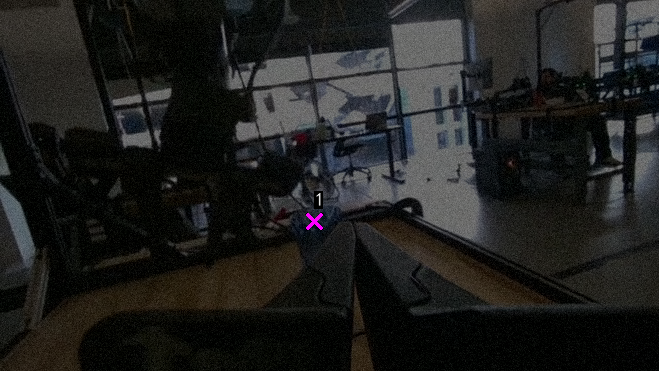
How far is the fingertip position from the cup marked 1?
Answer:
448 mm.
